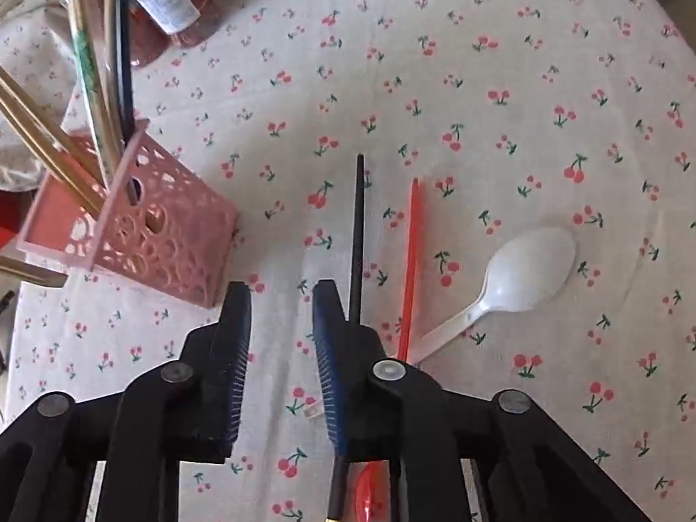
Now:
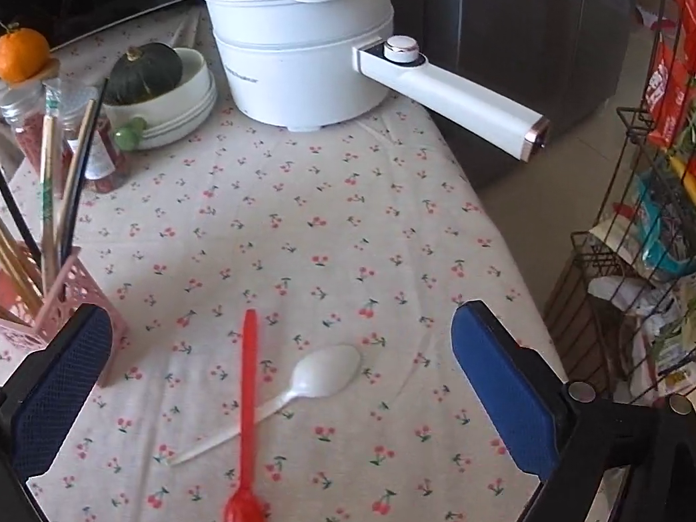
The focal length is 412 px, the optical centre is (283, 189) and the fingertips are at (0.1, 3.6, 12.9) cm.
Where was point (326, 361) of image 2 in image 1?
[530, 253]
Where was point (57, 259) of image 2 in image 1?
[116, 140]
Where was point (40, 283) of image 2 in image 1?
[102, 179]
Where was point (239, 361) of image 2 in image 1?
[405, 255]
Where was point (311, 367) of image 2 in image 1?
[511, 262]
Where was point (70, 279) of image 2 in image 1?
[141, 165]
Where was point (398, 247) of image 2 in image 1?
[598, 79]
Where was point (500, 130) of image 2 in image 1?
out of view
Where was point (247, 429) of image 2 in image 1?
[419, 360]
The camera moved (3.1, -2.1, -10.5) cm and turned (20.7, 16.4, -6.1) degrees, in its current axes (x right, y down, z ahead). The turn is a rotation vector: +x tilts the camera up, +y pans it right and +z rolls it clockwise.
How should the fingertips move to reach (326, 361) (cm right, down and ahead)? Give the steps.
Match in image 1: (530, 253)
Lens distortion: too large to triangulate
Estimated depth ≈ 27.4 cm
Right of the camera ≈ 3.0 cm
Down from the camera ≈ 12.3 cm
From the fingertips = (right, down, depth) − fingertips = (3.0, 12.3, 27.4) − (0.1, 3.6, 12.9) = (2.9, 8.7, 14.5) cm
Between the fingers? no
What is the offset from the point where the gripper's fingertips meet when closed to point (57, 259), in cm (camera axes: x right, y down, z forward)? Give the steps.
Match in image 1: (116, 140)
Lens distortion: too large to triangulate
Estimated depth ≈ 25.8 cm
Right of the camera ≈ -16.1 cm
Down from the camera ≈ 5.0 cm
From the fingertips = (right, down, depth) − fingertips = (-16.1, 5.0, 25.8) − (0.1, 3.6, 12.9) = (-16.2, 1.4, 12.9) cm
Between the fingers? no
